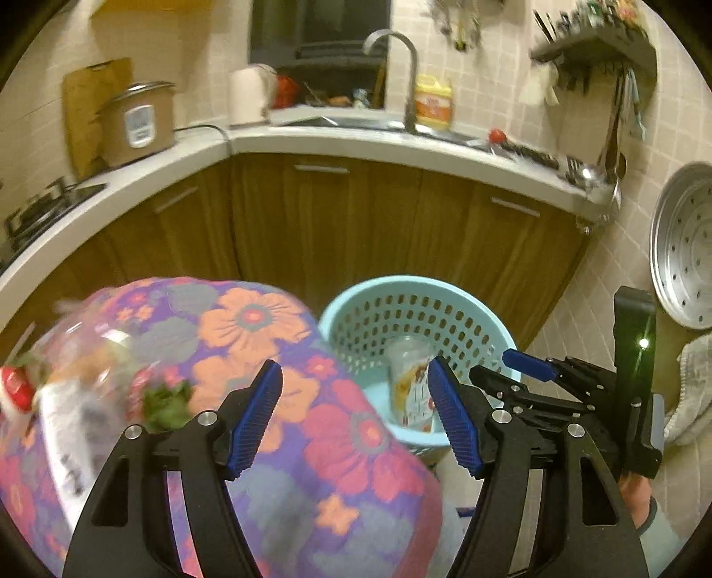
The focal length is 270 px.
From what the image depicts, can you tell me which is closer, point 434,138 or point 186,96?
point 434,138

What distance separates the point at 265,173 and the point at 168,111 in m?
0.41

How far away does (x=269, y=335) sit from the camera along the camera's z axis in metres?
0.26

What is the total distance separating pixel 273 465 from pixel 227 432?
13.2 centimetres

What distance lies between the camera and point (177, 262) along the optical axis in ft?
1.90

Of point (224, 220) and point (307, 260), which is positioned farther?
point (307, 260)

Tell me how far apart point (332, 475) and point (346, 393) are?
73 mm

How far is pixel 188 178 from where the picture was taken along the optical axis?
1.738 ft

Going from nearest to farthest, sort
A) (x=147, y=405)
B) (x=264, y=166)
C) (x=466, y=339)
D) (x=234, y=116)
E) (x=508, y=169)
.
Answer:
(x=147, y=405) < (x=466, y=339) < (x=508, y=169) < (x=264, y=166) < (x=234, y=116)

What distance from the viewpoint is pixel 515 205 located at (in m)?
0.56

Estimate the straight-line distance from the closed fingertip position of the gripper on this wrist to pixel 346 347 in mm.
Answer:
316

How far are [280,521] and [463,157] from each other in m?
0.67

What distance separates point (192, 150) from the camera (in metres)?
0.52

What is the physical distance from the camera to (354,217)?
71.7cm

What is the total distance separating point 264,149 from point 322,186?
0.635ft

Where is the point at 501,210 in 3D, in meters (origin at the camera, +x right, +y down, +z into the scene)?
(0.357, -0.206, 0.584)

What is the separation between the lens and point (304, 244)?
2.701 ft

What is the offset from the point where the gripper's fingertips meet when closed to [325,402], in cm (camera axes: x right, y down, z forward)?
(-2.4, 5.3, 7.9)

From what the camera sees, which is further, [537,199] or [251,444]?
[537,199]

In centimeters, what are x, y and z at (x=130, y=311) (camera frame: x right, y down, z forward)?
(-28.6, 2.2, 25.9)

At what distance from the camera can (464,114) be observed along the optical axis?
877 mm

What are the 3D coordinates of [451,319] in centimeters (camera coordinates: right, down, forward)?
(15.6, 4.1, 42.8)

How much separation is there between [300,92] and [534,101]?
1023 mm

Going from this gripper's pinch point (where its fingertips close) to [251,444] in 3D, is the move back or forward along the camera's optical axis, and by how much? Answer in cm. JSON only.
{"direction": "back", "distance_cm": 5.6}

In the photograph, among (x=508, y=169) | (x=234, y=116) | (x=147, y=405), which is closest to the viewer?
(x=147, y=405)

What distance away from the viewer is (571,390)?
0.16 m

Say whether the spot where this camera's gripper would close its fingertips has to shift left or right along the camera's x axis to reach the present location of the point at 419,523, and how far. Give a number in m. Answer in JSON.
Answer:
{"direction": "right", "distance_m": 0.045}
